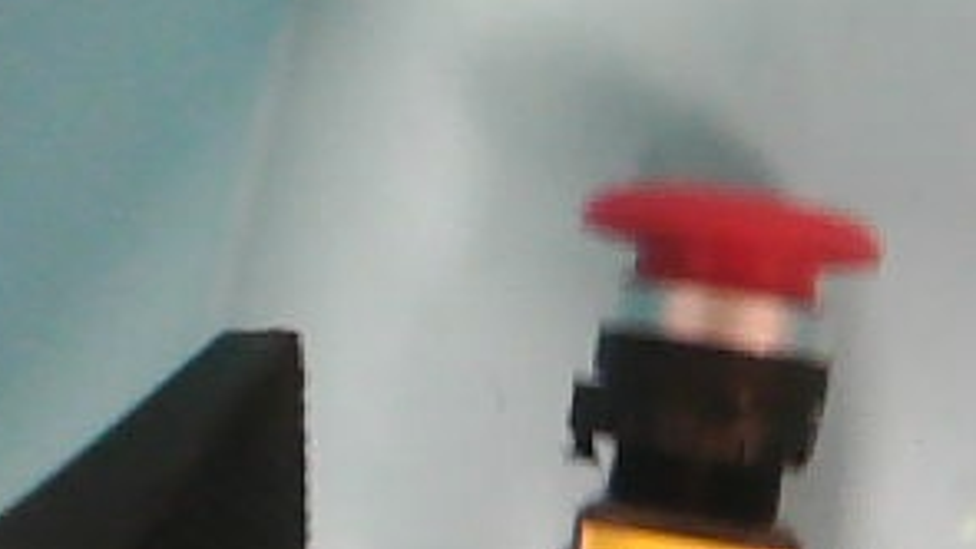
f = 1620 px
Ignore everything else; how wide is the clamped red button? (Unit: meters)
Approx. 0.012 meters
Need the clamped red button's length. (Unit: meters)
Approx. 0.040 meters
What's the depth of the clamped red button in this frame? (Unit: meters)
Approx. 0.206 meters
